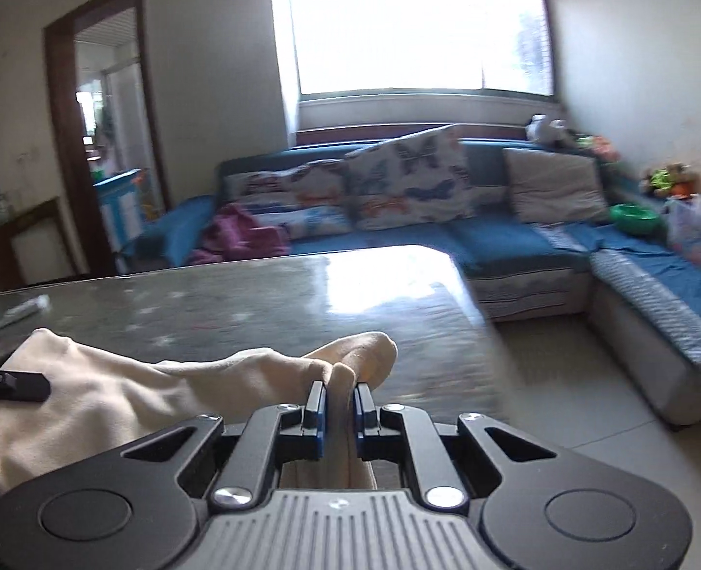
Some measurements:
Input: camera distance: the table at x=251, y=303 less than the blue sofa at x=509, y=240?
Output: yes
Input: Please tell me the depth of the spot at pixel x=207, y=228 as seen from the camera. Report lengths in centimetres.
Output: 154.3 centimetres
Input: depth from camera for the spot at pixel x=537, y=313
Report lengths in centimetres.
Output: 137.0 centimetres
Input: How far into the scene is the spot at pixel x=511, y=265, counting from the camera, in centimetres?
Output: 129.6 centimetres
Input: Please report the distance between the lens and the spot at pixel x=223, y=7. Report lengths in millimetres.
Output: 1494 millimetres
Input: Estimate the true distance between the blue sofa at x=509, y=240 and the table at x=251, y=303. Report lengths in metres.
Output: 1.283 metres
